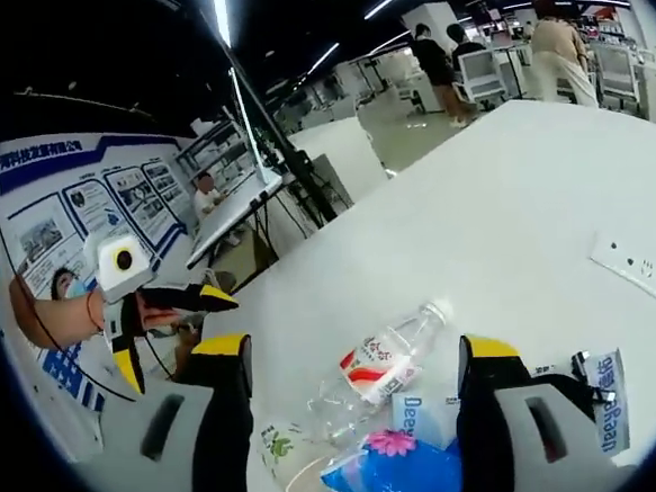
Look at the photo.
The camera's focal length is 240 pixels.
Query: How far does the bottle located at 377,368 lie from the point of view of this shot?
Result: 171 millimeters
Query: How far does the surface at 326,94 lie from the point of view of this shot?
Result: 4351 millimeters
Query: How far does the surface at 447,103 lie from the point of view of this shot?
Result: 2588 millimeters
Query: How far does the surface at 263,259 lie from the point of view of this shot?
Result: 2269 millimeters
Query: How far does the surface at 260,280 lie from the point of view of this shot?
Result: 498 millimeters
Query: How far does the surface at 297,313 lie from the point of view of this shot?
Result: 357 millimeters
